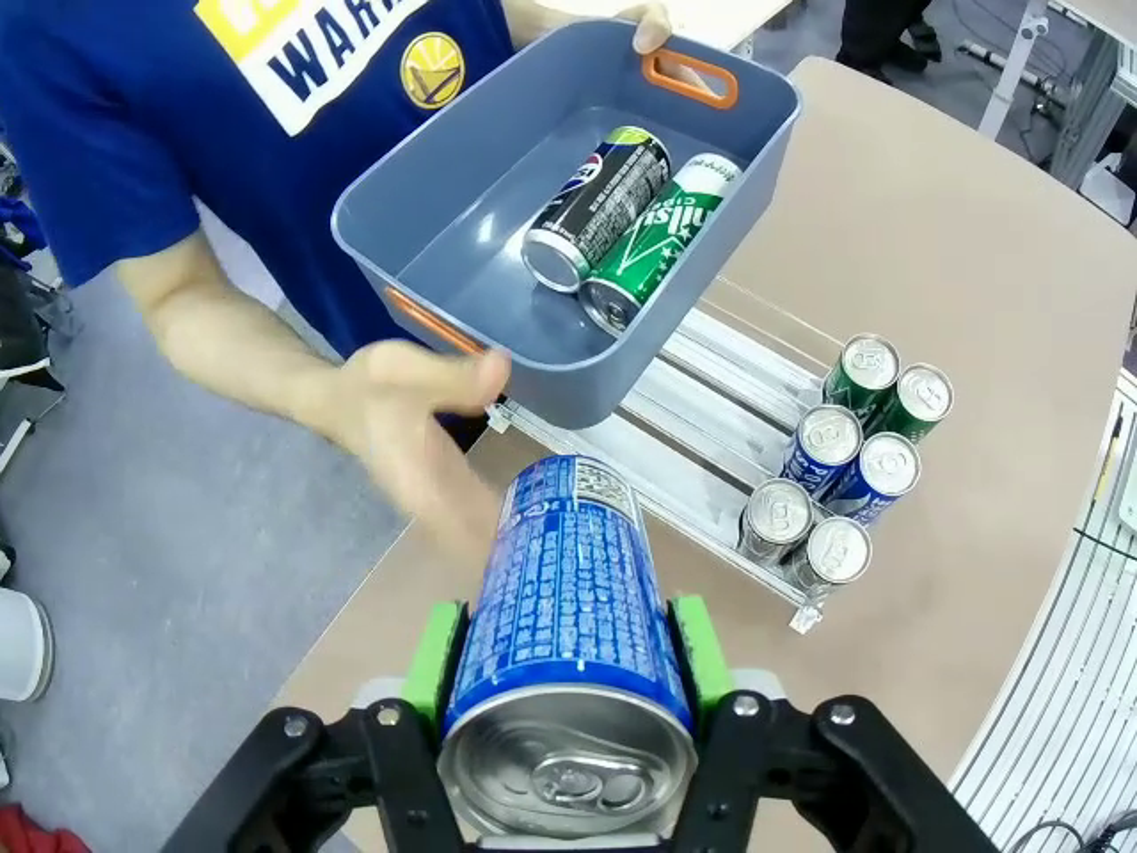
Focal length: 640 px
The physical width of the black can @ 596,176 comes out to 5.0 centimetres.
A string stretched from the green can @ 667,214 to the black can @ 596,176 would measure 5.4 centimetres.
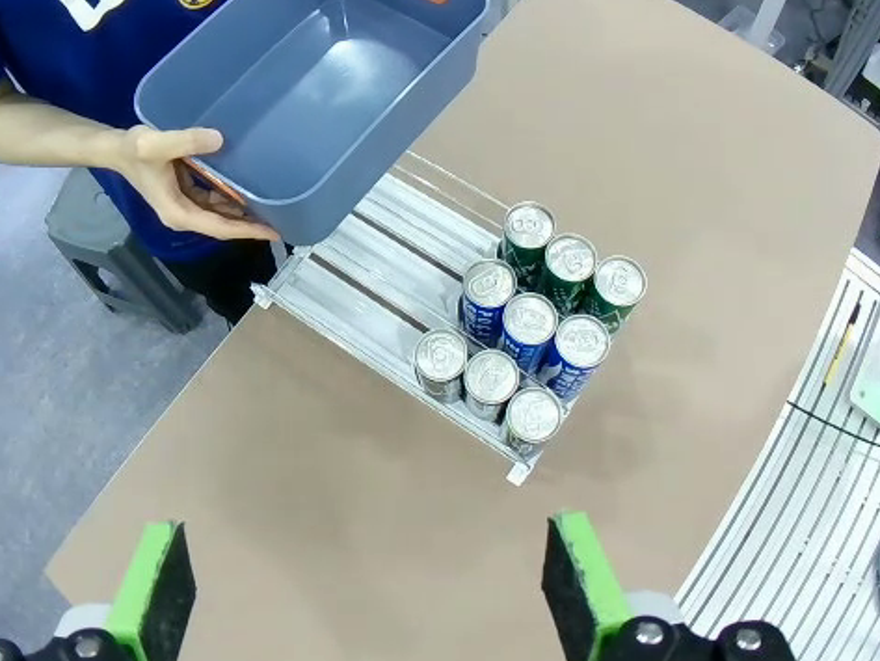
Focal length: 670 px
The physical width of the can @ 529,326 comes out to 4.5 centimetres.
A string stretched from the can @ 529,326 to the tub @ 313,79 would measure 31.5 centimetres.
